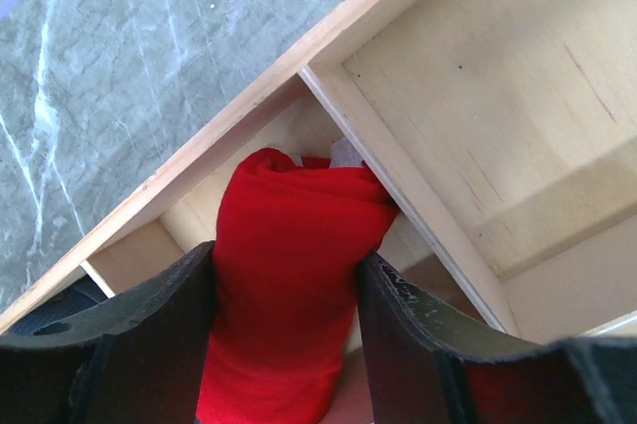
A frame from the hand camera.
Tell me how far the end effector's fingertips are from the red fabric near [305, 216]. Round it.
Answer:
approximately 3 centimetres
